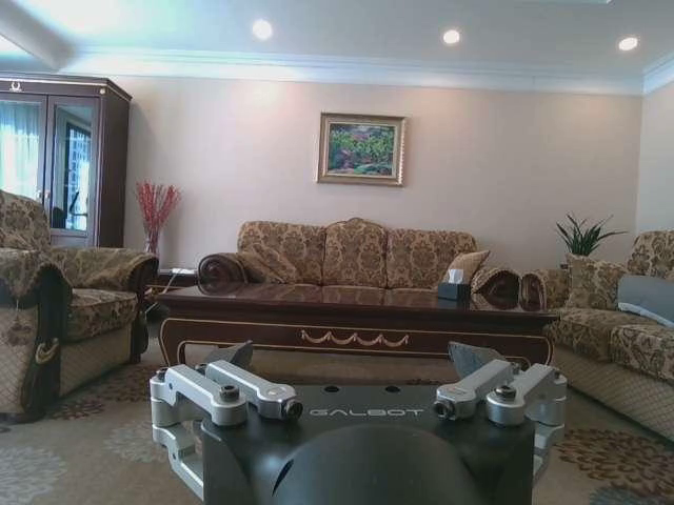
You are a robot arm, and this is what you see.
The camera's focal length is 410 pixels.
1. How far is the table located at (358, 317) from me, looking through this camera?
about 173.5 cm
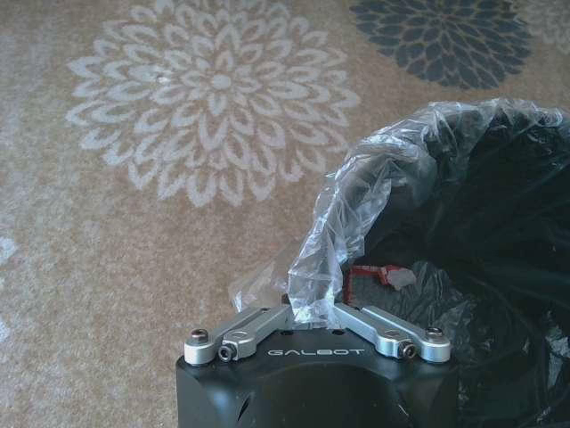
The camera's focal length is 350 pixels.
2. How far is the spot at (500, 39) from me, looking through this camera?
about 69.9 cm
